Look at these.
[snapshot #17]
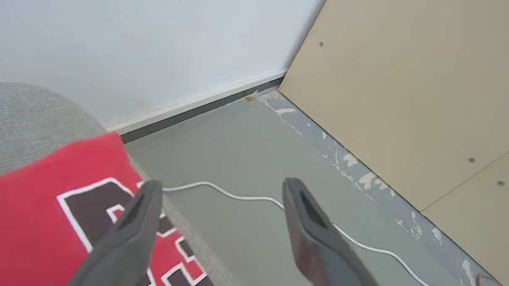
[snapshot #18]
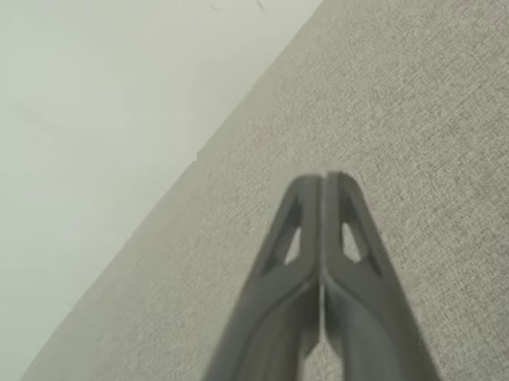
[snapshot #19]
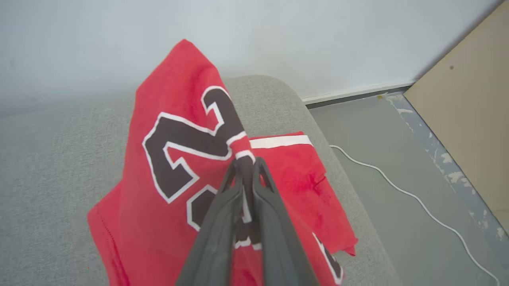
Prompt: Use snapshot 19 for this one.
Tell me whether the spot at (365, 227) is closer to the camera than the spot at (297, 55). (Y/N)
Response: Y.

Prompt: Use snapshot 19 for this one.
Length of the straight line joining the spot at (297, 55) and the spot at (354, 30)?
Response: It comes to 167 mm.

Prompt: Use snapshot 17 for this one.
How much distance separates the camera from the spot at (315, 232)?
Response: Depth: 81 mm.

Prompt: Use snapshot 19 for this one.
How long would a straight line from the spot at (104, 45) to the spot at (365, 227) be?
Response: Around 548 mm.

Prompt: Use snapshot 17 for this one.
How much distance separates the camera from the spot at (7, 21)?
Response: Approximately 367 mm.

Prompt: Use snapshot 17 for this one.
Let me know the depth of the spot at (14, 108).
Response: 279 mm from the camera.

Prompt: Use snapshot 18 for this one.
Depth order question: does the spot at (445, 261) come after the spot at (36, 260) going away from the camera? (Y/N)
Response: N.

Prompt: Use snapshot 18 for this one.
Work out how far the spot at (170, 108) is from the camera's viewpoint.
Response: That's 660 mm.

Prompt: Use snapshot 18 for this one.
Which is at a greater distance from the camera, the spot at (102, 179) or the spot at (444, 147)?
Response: The spot at (102, 179), by depth.

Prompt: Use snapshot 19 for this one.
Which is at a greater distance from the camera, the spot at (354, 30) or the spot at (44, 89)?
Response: The spot at (354, 30) lies farther out.

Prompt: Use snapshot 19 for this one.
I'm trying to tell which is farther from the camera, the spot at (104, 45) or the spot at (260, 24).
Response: I think the spot at (260, 24).

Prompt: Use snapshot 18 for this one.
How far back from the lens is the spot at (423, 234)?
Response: 222 mm from the camera.

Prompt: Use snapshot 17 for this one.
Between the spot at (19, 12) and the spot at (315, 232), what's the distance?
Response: I'd say 462 mm.

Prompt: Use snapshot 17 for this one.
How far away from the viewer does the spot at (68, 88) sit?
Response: Its depth is about 474 mm.

